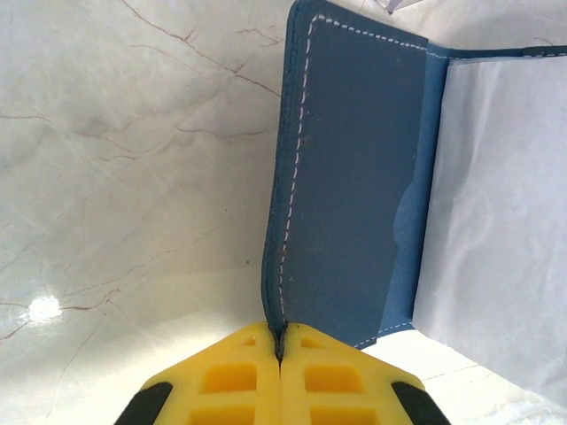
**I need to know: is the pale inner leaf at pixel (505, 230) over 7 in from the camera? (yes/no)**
No.

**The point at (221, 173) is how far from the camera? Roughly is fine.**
Depth: 4 in.

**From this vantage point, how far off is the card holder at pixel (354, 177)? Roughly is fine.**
Estimated at 4 in.

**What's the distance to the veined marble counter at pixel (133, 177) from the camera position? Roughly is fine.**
4 in or so.

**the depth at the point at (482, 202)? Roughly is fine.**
I'd say 4 in.

